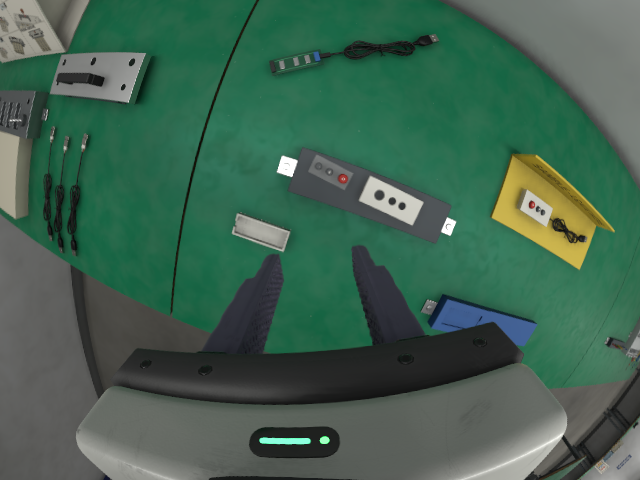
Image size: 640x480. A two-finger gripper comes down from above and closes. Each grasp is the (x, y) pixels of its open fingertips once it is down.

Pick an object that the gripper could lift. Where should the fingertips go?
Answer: [[363, 224], [385, 167]]

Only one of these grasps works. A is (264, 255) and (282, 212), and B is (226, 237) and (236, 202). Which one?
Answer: A

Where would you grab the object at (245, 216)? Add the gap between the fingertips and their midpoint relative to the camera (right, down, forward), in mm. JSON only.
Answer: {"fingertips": [[256, 248], [267, 213]], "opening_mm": 53, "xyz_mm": [-80, -12, 359]}

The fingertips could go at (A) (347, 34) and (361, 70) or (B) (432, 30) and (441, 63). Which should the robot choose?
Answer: A

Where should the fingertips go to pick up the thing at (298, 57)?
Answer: [[354, 36], [363, 66]]

